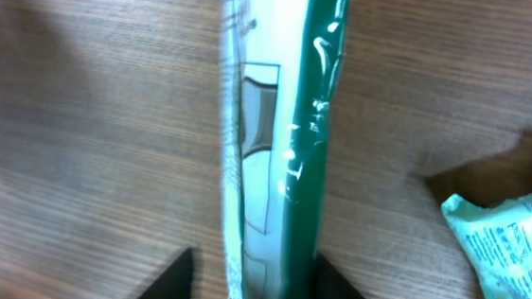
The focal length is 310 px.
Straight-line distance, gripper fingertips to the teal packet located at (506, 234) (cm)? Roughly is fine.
14 centimeters
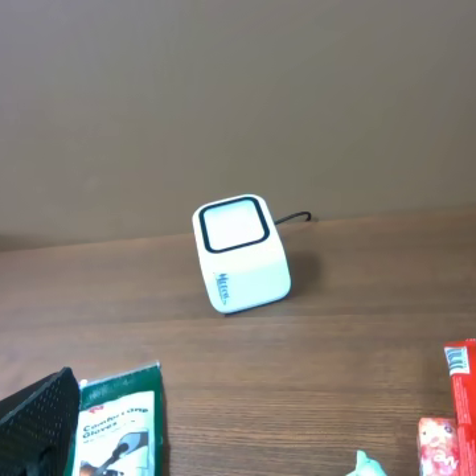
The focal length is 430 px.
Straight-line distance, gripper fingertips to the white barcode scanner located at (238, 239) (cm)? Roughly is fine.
38 centimeters
